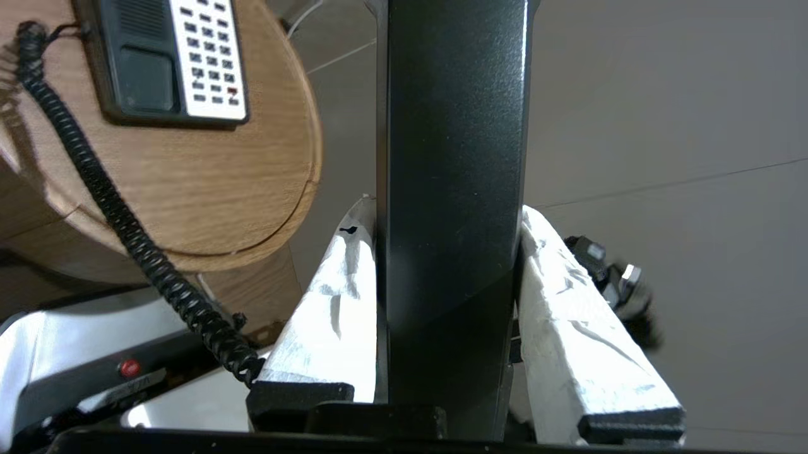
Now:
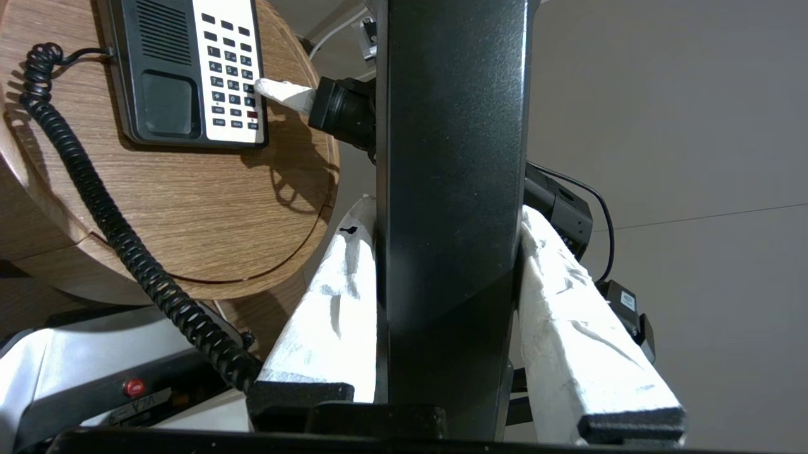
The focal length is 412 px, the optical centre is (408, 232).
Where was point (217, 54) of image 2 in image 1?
[194, 30]
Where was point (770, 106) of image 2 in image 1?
[736, 71]
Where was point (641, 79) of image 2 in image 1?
[614, 49]
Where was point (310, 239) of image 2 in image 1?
[295, 214]
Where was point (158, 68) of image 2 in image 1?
[136, 43]
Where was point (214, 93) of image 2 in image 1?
[194, 69]
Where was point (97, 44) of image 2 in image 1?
[73, 19]
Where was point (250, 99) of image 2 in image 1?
[230, 75]
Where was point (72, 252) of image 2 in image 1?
[60, 227]
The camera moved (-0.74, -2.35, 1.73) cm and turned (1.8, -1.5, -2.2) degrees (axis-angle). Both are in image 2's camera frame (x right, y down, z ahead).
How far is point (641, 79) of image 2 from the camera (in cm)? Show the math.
In image 1: (614, 49)
Lens distortion: small
Corrected for the turn = (614, 49) rotated by (-1.8, 1.5, 2.2) degrees = (632, 70)
Parallax in x = 632 − 641 = -9 px, too small to triangulate
Depth by eye ≈ 77.3 cm
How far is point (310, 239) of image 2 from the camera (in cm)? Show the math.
In image 1: (295, 214)
Lens distortion: small
Corrected for the turn = (295, 214) rotated by (-1.8, 1.5, 2.2) degrees = (307, 223)
Parallax in y = 223 − 239 = -16 px
Pixels from centre = 223 − 232 = -9 px
Depth = (focal length × move down − pixels from centre × move ahead) / parallax = (412 × (-2.35) − (-9) × 1.73) / (-16) = (-968.2 − (-15.57)) / (-16) = -952.63 / (-16) = 59.5 cm
